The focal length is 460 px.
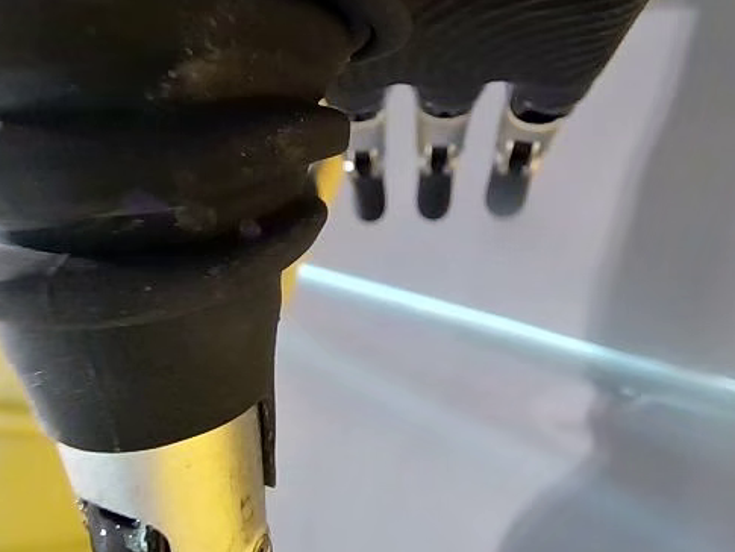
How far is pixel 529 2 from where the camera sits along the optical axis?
0.067 m

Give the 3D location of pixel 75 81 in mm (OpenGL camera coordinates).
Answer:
(-29, 19, -45)

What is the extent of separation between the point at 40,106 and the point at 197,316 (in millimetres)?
31

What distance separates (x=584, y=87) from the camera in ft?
0.316

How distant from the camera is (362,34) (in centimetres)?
6.3

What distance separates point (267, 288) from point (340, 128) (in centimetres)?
2.7

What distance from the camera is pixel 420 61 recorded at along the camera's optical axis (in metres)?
0.087

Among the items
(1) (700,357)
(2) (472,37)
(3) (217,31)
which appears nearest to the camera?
(3) (217,31)

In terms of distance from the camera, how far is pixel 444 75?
3.65 inches

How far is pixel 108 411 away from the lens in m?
0.071

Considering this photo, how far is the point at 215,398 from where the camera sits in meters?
0.075

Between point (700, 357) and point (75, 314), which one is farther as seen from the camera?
point (700, 357)

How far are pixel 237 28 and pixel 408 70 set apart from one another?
49 millimetres

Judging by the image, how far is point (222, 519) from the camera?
3.37 inches

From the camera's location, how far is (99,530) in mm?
83

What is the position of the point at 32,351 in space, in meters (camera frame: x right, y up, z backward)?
(-0.046, -0.010, -0.065)

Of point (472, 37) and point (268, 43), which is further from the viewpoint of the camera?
point (472, 37)

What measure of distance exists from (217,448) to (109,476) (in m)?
0.018

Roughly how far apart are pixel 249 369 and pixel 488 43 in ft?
0.226

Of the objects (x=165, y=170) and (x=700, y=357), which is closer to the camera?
(x=165, y=170)

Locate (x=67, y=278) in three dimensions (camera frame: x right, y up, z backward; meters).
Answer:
(-0.036, 0.000, -0.056)

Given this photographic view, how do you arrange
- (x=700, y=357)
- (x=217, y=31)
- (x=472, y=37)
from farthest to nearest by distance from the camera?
(x=700, y=357) → (x=472, y=37) → (x=217, y=31)
